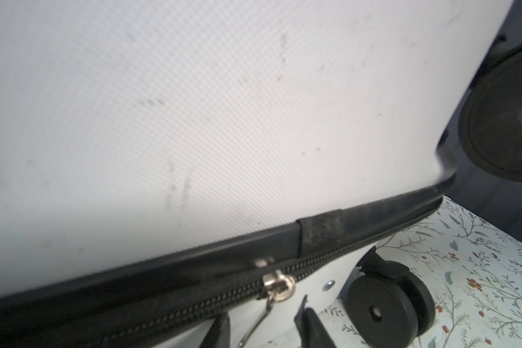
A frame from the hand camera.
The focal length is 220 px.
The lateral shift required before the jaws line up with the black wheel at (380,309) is ten centimetres to the right.
